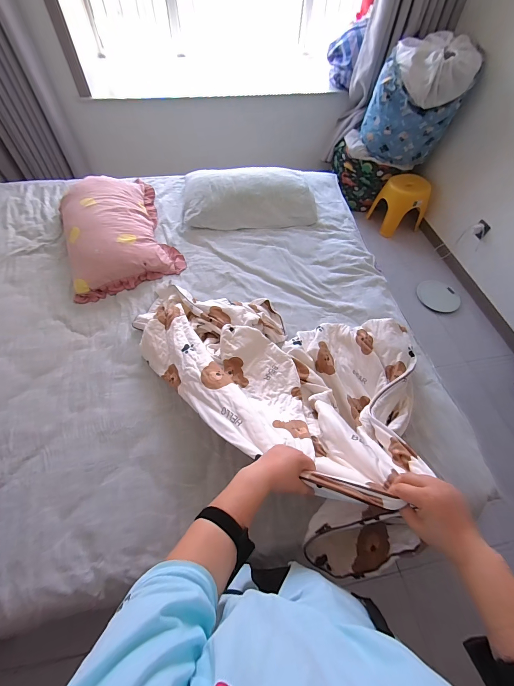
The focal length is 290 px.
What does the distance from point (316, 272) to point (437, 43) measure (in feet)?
5.586

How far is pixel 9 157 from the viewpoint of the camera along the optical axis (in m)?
2.047

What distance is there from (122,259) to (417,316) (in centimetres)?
186.4

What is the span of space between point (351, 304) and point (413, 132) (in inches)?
61.84

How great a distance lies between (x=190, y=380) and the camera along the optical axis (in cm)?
83.0

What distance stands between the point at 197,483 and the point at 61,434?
1.468 feet

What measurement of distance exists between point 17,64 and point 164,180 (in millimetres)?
1073

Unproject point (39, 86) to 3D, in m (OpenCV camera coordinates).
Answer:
(-1.313, -1.546, 1.779)

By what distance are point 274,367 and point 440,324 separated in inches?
58.60

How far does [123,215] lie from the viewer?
1.315m

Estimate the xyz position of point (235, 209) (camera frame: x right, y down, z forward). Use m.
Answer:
(-0.105, -0.660, 1.456)

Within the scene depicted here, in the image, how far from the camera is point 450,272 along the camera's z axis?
2.200 metres

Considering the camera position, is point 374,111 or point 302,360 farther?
point 374,111

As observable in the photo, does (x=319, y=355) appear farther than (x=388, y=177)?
No

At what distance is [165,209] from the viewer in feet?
4.995

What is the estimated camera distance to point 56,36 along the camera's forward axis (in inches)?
67.74

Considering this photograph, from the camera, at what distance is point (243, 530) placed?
0.403 m

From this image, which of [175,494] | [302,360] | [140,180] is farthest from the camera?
[140,180]

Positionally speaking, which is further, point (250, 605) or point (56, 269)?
point (56, 269)

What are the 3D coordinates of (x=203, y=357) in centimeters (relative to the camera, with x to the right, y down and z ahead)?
(-15.9, 4.3, 87.5)

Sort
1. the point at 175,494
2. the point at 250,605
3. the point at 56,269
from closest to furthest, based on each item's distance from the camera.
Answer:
the point at 250,605
the point at 175,494
the point at 56,269

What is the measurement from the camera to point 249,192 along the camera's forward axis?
1.471 m

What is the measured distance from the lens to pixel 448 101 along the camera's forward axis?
5.934ft
